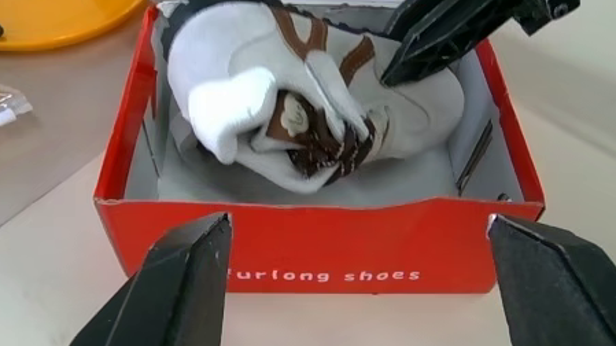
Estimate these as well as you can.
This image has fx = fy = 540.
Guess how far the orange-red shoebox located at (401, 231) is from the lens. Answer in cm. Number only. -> 23.4
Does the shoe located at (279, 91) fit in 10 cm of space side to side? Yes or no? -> Yes
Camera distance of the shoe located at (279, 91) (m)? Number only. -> 0.240
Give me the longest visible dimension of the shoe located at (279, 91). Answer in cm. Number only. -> 15.0
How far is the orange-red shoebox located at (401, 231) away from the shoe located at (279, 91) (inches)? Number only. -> 3.2
